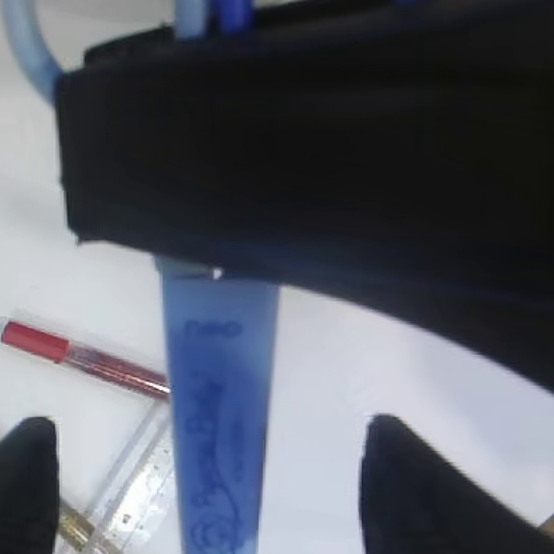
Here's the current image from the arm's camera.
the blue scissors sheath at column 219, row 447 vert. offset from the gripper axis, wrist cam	up by 9 millimeters
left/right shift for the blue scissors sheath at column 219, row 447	right by 1 millimeter
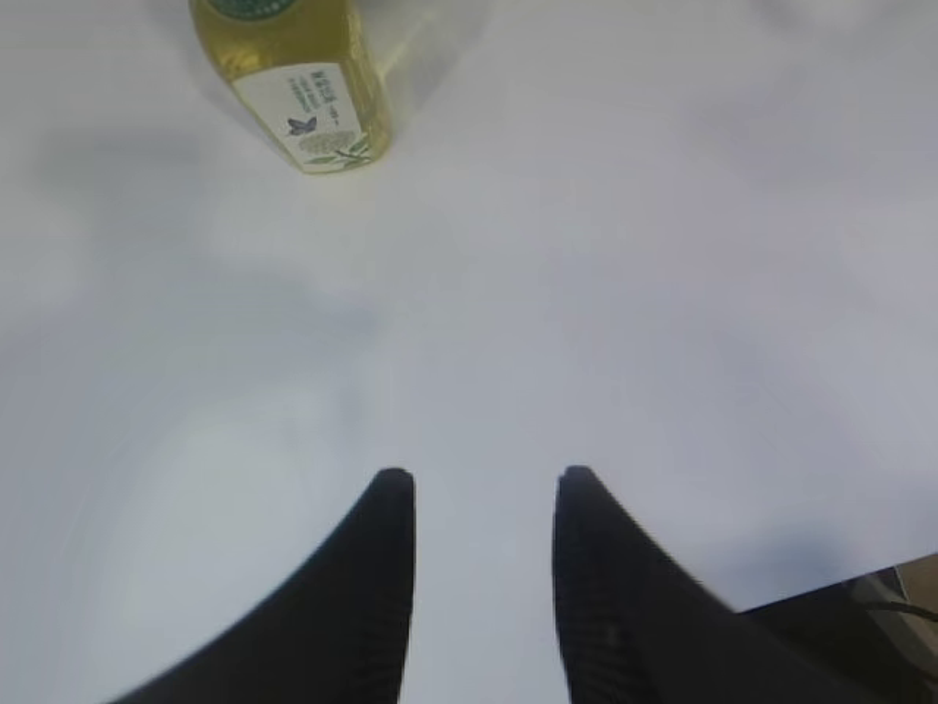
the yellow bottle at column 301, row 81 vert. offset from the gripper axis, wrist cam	up by 61 millimeters
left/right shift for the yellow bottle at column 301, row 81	left by 74 millimeters
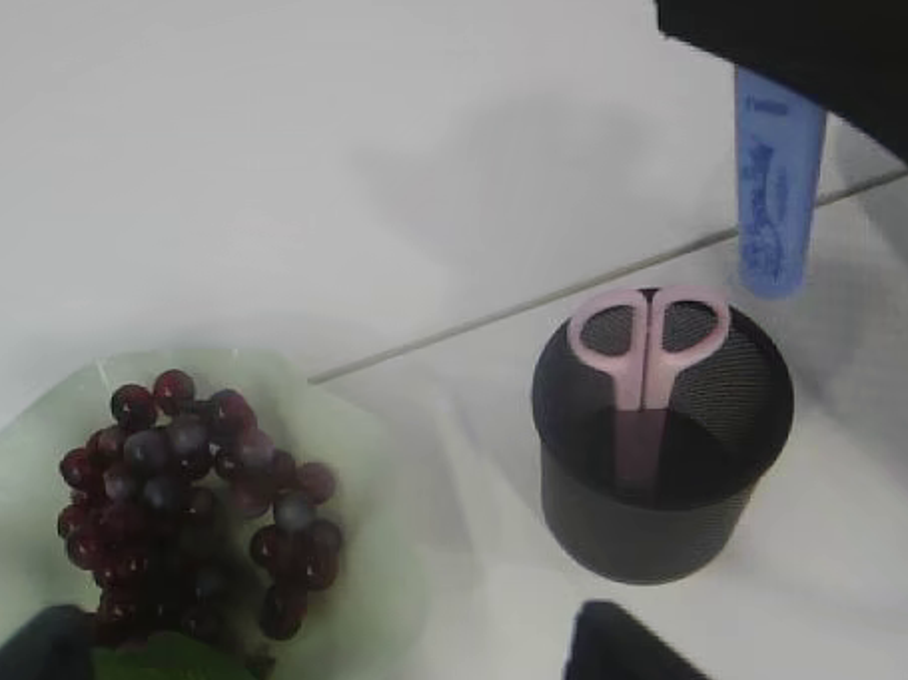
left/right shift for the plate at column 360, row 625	right by 17 millimeters
